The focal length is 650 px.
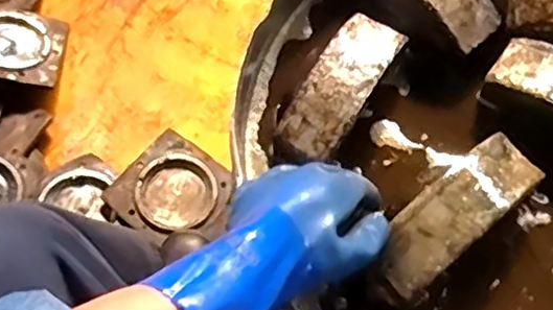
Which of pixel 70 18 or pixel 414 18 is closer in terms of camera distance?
pixel 414 18

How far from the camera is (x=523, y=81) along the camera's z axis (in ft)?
1.97

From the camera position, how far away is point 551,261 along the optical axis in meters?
0.57

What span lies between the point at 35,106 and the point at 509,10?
851 mm

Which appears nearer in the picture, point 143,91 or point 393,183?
point 393,183

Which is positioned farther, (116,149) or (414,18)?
(116,149)

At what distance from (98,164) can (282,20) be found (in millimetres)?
479

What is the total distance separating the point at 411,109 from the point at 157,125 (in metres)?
0.58

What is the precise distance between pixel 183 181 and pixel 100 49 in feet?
1.20

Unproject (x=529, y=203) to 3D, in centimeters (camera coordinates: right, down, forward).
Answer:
(23.9, 4.6, 59.8)

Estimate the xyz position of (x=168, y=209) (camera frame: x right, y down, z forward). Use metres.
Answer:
(-0.164, 0.083, 1.011)

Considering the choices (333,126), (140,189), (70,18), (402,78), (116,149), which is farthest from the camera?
(70,18)

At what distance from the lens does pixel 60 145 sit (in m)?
1.13

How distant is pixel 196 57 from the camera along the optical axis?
3.791ft

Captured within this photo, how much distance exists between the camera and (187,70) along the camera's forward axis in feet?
3.78

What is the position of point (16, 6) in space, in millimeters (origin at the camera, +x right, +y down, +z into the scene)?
(-512, -294, 1313)

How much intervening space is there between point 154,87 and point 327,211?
0.72m

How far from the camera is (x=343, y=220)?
0.52 m

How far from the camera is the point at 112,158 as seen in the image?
1.11m

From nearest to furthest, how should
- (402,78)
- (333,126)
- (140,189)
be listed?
(333,126)
(402,78)
(140,189)

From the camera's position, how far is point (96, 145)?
1.12m

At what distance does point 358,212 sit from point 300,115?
0.12 metres

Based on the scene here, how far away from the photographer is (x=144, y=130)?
1.13 metres
